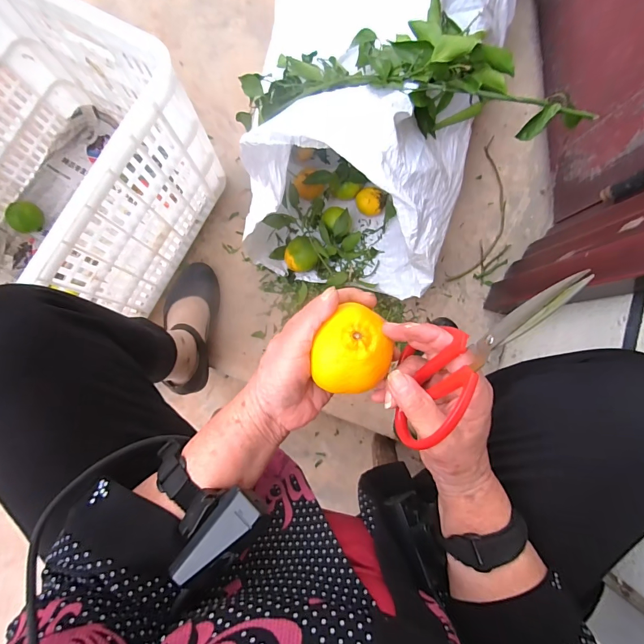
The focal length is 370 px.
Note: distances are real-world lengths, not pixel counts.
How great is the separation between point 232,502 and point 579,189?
2.440 ft

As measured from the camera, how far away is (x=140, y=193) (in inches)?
20.43

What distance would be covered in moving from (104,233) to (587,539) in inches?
24.88

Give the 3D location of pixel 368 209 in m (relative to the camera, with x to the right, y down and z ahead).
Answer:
(0.091, -0.219, 0.701)

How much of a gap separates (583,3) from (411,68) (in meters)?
0.439

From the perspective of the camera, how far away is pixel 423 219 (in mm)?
538

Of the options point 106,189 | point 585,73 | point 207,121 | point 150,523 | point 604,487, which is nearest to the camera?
point 150,523

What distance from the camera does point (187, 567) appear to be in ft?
0.826

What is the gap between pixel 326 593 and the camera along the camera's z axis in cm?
27.1

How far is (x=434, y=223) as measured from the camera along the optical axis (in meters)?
0.563

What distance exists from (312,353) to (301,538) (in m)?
0.162

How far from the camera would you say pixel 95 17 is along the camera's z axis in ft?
1.453

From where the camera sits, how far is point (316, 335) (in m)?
0.292

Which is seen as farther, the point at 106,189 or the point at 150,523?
the point at 106,189

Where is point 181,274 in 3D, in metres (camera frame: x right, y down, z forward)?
(-0.274, -0.094, 0.709)

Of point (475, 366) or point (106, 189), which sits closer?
point (475, 366)

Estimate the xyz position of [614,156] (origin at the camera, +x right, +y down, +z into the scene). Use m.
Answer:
(0.463, -0.263, 0.573)

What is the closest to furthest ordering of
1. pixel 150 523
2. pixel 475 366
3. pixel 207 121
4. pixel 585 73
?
pixel 475 366, pixel 150 523, pixel 585 73, pixel 207 121

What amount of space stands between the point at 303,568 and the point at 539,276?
0.556m

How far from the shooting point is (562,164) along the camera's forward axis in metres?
0.681

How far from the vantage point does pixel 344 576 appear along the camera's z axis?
285mm

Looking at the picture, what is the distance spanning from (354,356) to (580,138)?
65.8 centimetres

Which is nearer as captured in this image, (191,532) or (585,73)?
(191,532)
